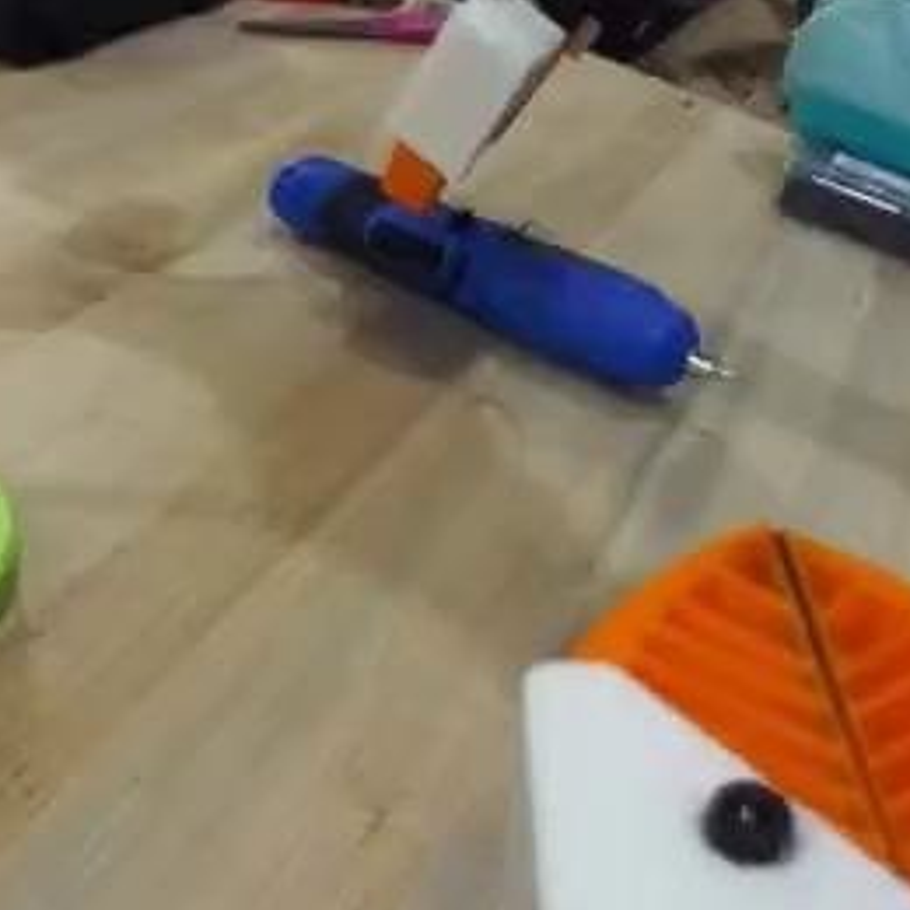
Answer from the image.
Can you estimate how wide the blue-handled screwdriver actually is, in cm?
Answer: ~4.2 centimetres.
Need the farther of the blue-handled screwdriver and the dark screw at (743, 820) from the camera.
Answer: The blue-handled screwdriver.
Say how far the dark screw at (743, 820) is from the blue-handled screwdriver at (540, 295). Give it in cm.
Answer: ~45.2 centimetres.
